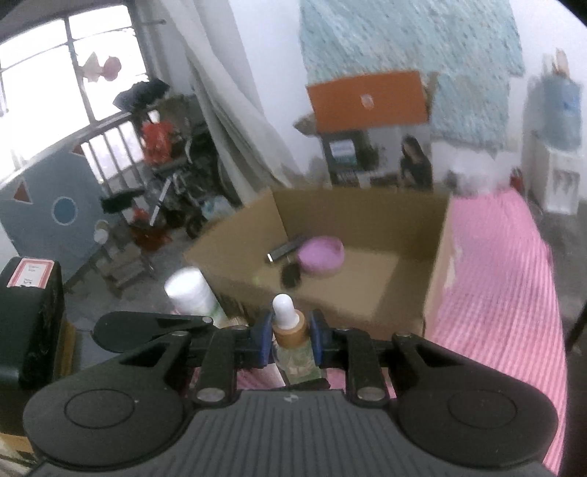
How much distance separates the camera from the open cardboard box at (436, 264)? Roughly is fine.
0.21 meters
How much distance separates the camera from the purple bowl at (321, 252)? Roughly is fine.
0.44 meters
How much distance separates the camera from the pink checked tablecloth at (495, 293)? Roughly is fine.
0.28 meters
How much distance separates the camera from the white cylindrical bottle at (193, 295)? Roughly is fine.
0.30 meters
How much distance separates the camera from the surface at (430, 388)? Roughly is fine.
0.05 meters
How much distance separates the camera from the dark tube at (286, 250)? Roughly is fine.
0.47 meters
